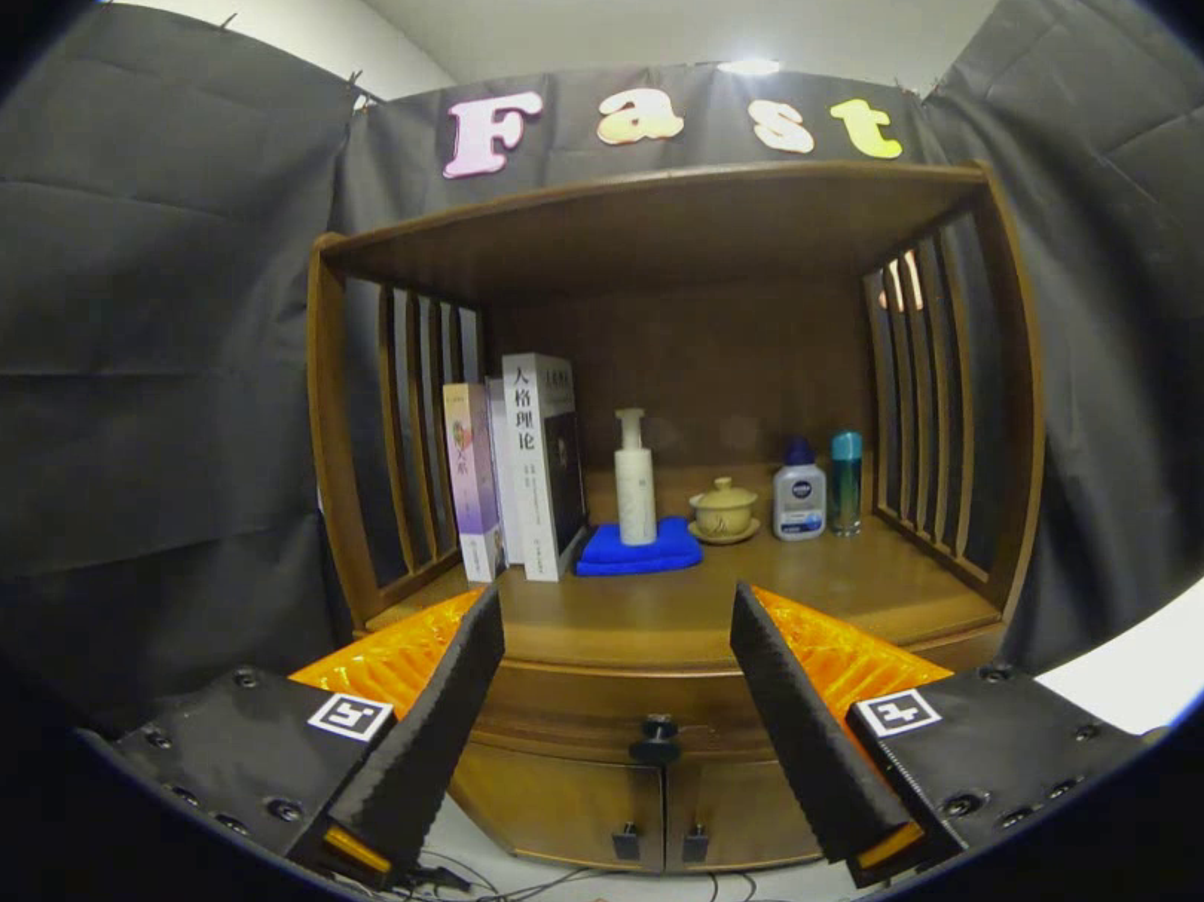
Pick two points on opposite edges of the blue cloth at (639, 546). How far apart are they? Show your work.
Actual size ≈ 12.3 cm
Edges: (581, 553), (696, 540)
Size in pixels = √((696 - 581)² + (553 - 540)²) = 116 px
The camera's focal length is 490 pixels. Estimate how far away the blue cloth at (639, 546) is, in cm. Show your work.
Depth = focal length × actual size / size in pixels = 490 × 12.3 / 116 = 52.0 cm
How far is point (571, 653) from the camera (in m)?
0.31
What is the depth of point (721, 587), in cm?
42.1
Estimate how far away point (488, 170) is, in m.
0.99
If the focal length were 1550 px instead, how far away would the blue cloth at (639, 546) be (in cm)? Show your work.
Depth = focal length × actual size / size in pixels = 1550 × 12.3 / 116 = 164.4 cm
